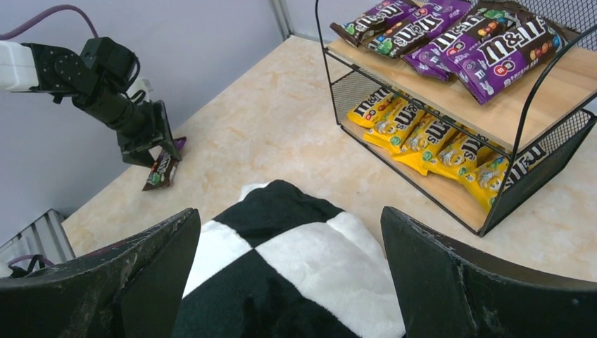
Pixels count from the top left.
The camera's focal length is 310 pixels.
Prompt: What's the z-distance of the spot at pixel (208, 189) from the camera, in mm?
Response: about 565 mm

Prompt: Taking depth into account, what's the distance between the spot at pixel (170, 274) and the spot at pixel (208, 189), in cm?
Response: about 46.9 cm

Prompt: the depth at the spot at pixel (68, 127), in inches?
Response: about 24.1 in

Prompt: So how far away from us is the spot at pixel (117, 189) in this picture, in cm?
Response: about 63.8 cm

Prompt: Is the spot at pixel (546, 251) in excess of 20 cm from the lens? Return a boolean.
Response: true

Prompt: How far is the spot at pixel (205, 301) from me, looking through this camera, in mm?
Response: about 247 mm

